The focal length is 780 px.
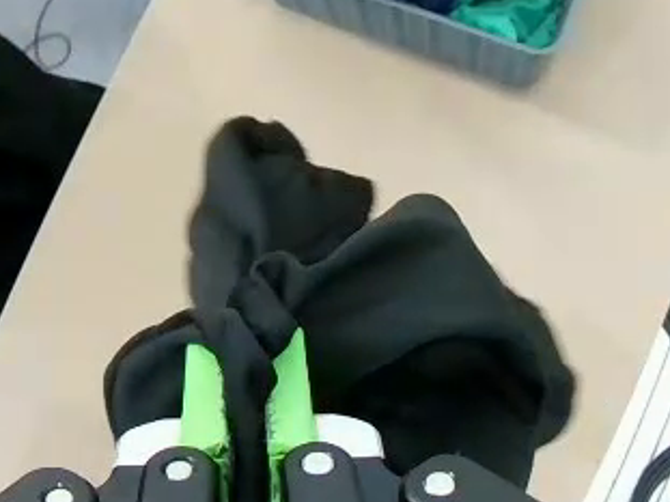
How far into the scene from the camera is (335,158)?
0.737 m

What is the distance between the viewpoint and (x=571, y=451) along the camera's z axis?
68.3cm

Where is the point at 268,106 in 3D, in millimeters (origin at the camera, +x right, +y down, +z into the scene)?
(-65, -140, 749)

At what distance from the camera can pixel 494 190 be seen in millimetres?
715

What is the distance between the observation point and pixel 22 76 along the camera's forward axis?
85.6 centimetres

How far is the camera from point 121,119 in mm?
767

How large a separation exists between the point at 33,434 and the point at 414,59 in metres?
0.537

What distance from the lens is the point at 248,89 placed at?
75.4 centimetres

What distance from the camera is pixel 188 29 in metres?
0.768

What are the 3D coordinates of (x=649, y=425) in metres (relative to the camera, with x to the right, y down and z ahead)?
(0.350, 0.201, 0.814)

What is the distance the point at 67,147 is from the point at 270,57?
1.106ft

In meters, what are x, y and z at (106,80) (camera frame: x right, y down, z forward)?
(-0.536, -0.394, 1.749)

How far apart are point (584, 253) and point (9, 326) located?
0.574 m

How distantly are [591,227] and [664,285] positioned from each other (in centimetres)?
9.0

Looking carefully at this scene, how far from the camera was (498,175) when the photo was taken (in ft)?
2.347

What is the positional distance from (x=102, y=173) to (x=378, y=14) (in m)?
0.321

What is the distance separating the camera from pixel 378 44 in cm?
74.2

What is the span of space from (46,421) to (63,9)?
1.350m
